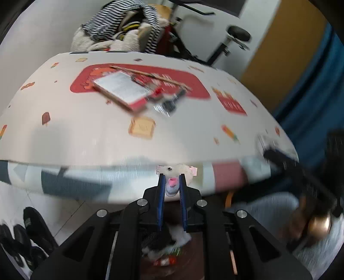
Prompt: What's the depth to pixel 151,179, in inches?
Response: 6.8 inches, roughly.

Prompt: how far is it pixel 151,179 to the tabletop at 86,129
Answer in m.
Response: The distance is about 0.132 metres.

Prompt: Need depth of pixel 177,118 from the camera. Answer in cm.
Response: 25.3 centimetres from the camera.

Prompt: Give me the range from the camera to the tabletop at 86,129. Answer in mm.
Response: Estimated at 183 millimetres.

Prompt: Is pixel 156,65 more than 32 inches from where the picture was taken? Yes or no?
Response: no

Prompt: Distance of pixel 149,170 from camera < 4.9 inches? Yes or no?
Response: no

